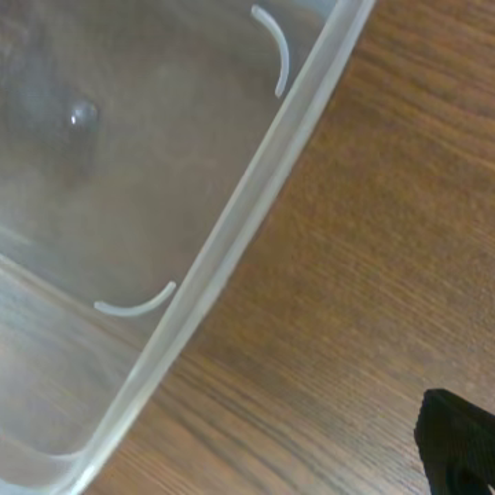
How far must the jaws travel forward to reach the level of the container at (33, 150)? The container at (33, 150): 13.7 cm.
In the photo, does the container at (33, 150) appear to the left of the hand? Yes.
